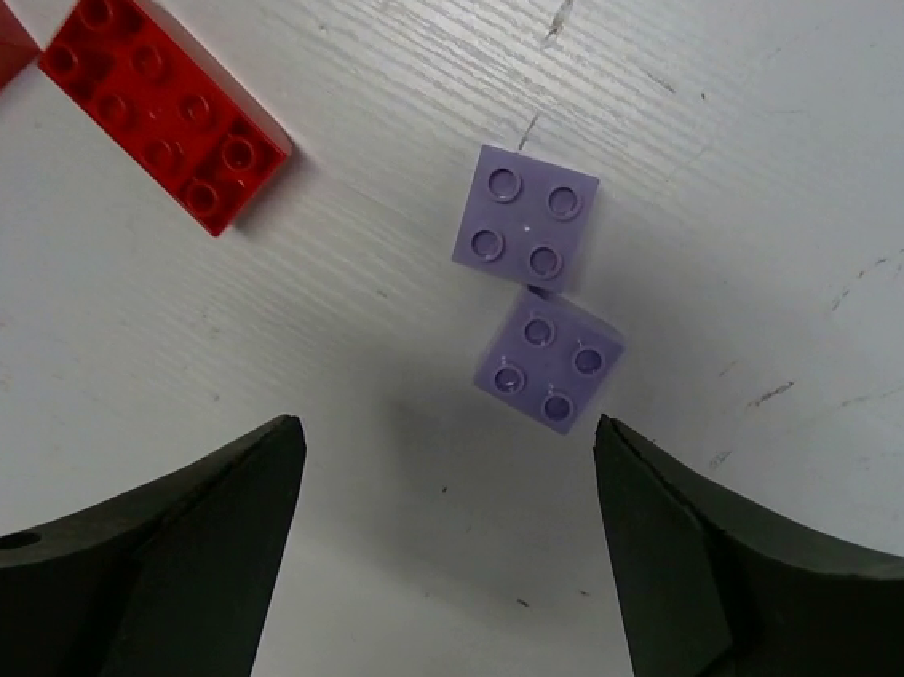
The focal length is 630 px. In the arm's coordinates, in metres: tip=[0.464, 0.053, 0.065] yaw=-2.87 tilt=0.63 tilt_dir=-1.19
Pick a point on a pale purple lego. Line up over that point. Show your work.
Pale purple lego: pixel (529, 206)
Spot straight below the gripper: (467, 371)
Gap right in the picture ≈ 0.018 m
Gap up in the picture ≈ 0.051 m
Picture right, in the arm's axes = (cos(yaw), sin(yaw)) = (cos(-2.87), sin(-2.87)) = (-0.963, -0.268)
Picture up, in the arm's axes = (-sin(yaw), cos(yaw)) = (0.268, -0.963)
Move = gap right × picture right + gap up × picture up = 0.018 × (-0.963, -0.268) + 0.051 × (0.268, -0.963) = (-0.004, -0.054) m
Target = tip + move = (0.464, 0.053) + (-0.004, -0.054) = (0.460, -0.001) m
Length of the move = √((-0.004)² + (-0.054)²) = 0.054 m
Lined up to begin with (within 0.02 m)? 0.054 ≥ 0.02, so no
